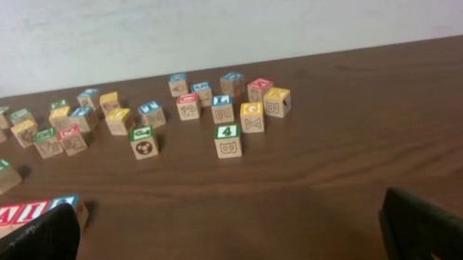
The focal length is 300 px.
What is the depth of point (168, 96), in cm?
54.9
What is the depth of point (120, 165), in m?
0.398
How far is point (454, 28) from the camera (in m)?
0.573
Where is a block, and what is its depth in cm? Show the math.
Location: (228, 147)
Opposite edges: (226, 125), (229, 156)
Size in pixels = sqrt((229 - 226)^2 + (156 - 125)^2) = 31 px
Real size ≈ 3.9 cm
Distance from the camera = focal length * real size / size in pixels = 300 * 3.9 / 31 = 37.7 cm
